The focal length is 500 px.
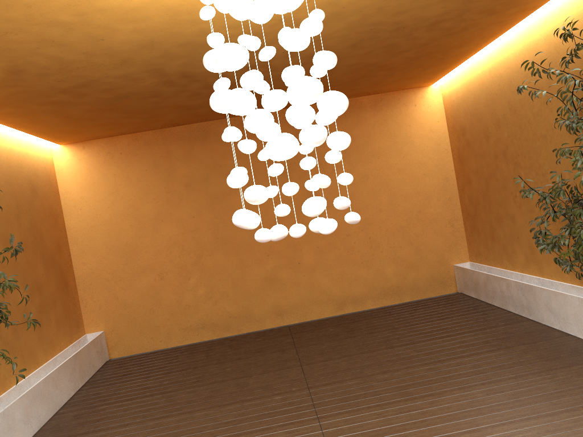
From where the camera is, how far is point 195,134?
7.00 meters

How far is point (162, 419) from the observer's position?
14.4 ft

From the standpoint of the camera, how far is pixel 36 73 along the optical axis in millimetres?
3928

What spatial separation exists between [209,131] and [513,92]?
12.7 feet

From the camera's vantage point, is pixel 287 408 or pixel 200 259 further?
pixel 200 259

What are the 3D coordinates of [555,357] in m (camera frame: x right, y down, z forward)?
(2.21, 1.16, 4.22)

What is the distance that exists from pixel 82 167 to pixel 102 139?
477mm

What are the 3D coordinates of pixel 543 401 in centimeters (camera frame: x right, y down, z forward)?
(174, 126, 348)

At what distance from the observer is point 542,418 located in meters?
3.25

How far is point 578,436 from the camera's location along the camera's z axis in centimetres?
296

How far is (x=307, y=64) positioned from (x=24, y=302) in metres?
3.86

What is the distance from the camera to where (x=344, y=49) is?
473 cm

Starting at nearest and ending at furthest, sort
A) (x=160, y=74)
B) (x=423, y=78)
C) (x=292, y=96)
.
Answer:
(x=292, y=96)
(x=160, y=74)
(x=423, y=78)

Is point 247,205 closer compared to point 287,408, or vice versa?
point 287,408

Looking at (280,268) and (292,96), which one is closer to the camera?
(292,96)

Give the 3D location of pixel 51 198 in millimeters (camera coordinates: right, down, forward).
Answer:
(-3117, -255, 6558)

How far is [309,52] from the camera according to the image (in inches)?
182

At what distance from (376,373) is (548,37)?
347 cm

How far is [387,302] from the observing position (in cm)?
723

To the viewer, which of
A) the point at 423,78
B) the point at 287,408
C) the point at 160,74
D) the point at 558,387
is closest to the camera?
the point at 558,387

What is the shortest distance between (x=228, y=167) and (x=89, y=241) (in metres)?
2.16

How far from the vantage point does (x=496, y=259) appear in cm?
647

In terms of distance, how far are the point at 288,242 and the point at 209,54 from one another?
16.0ft
